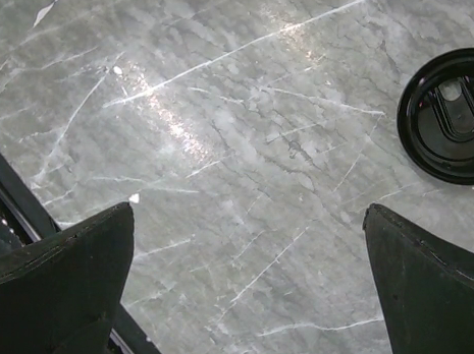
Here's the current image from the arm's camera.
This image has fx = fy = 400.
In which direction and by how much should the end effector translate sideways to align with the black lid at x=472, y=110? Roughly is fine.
right: 15 cm
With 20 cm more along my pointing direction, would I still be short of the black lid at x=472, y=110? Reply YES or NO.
NO
